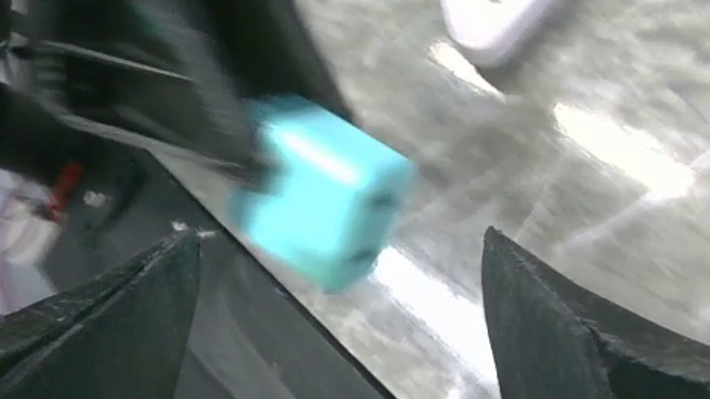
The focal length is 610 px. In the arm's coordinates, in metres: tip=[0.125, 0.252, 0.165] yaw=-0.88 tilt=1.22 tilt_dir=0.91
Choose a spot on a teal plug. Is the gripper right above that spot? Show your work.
Teal plug: at (324, 212)
Where the gripper would land: (358, 251)
Error right in the image ≈ -0.006 m
Error up in the image ≈ 0.010 m
Image right, in the arm's axes = (cos(yaw), sin(yaw)) = (cos(-0.88), sin(-0.88)) = (0.637, -0.771)
Image up, in the arm's axes = (-sin(yaw), cos(yaw)) = (0.771, 0.637)
Move = error right * image right + error up * image up = -0.006 * (0.637, -0.771) + 0.010 * (0.771, 0.637) = (0.004, 0.011) m
Target = tip + move = (0.125, 0.252) + (0.004, 0.011) = (0.129, 0.263) m
Length of the move = sqrt(0.004^2 + 0.011^2) = 0.012 m
Lined up (within 0.02 m)? 0.012 < 0.02, so yes
